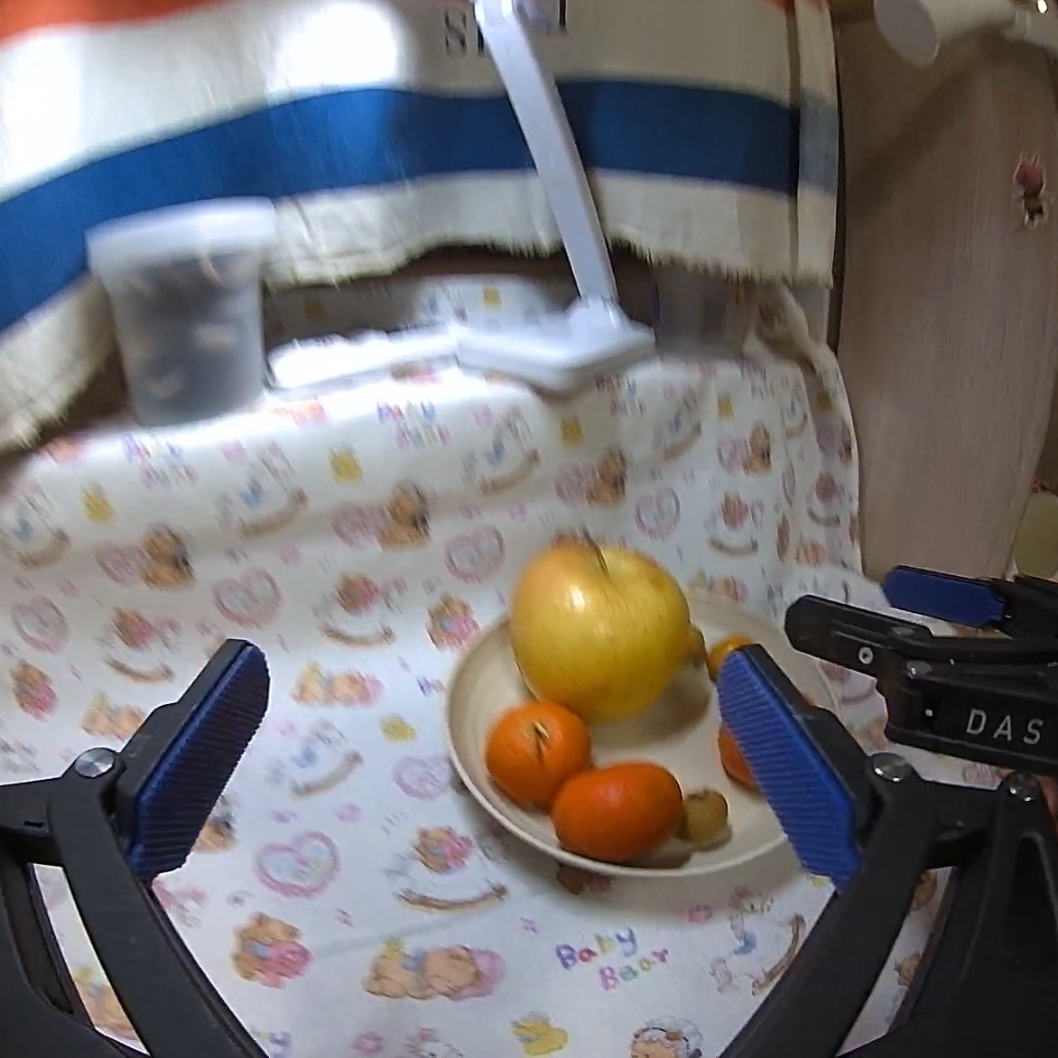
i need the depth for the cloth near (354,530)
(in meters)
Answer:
0.29 meters
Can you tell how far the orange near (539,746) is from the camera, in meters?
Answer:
0.21 meters
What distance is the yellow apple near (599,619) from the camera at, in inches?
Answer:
9 inches
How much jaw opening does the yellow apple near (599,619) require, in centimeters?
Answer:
8 centimeters
